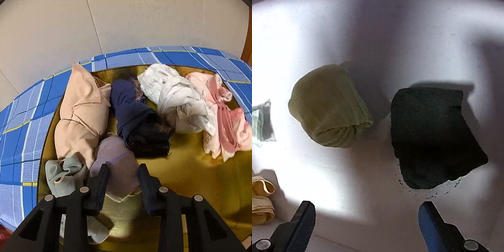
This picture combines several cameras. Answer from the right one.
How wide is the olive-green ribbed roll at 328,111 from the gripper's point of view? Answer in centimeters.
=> 5.3
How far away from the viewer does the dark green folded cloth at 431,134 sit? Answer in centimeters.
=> 14.3
